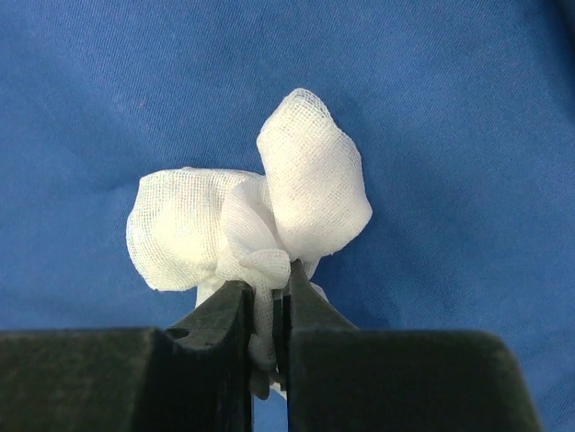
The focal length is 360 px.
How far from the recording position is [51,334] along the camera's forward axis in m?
0.034

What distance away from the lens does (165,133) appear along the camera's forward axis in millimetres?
134

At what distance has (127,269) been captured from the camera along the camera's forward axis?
0.158 metres

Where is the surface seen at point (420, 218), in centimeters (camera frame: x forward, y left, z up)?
(13.2, -4.9, -0.1)

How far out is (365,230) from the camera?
0.137 meters

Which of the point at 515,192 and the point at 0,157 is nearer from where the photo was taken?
the point at 515,192

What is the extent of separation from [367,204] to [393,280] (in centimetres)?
3.5

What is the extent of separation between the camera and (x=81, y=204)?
15.0cm

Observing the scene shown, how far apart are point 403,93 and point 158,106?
0.086 meters

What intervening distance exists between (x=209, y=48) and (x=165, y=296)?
103 millimetres

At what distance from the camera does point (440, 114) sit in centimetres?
12.0

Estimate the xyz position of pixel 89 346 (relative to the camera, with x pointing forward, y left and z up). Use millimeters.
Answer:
(33, 18, -12)

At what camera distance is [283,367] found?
0.103 metres

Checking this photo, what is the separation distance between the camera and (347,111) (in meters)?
0.124

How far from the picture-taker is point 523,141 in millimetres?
120

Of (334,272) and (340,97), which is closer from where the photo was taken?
(340,97)

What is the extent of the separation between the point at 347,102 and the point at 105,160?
95 mm

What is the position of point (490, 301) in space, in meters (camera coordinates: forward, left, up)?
(0.139, -0.079, -0.033)

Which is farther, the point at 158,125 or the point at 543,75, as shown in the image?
the point at 158,125

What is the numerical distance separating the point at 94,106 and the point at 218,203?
6.0cm

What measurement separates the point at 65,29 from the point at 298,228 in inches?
4.24
